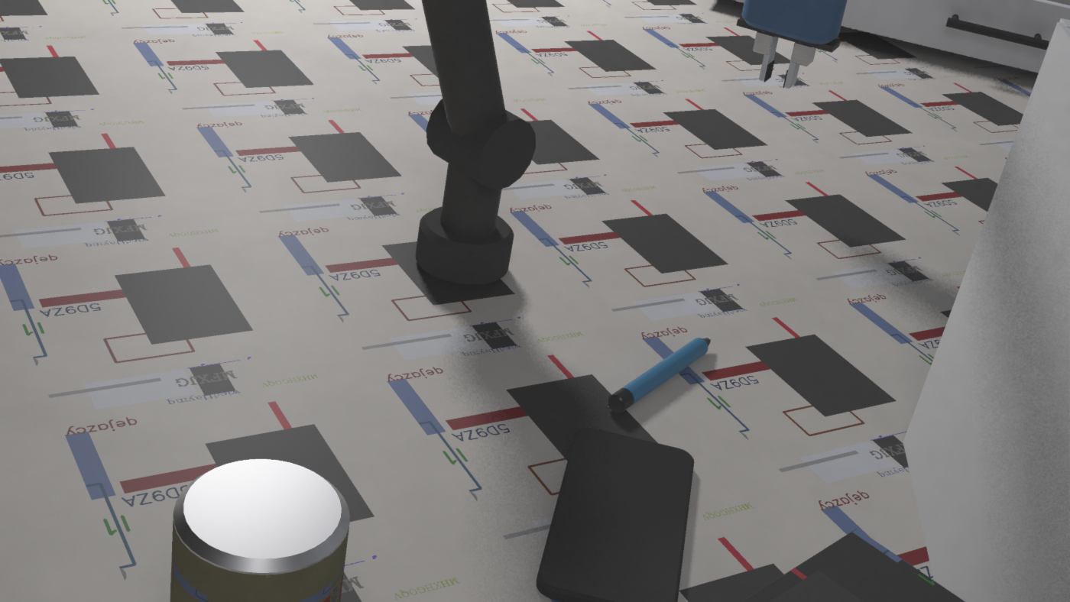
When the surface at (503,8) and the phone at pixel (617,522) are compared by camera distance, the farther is the surface at (503,8).
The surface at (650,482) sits 80.1 centimeters from the camera.
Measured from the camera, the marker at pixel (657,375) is 90.0 centimeters away.
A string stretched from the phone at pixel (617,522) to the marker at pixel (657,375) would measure 16.0 centimeters.
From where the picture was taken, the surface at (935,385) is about 85.3 centimeters away.
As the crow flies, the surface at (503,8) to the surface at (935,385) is 87.6 centimeters.
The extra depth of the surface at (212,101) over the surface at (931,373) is 33.8 centimeters.
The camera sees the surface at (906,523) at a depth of 82.1 centimeters.
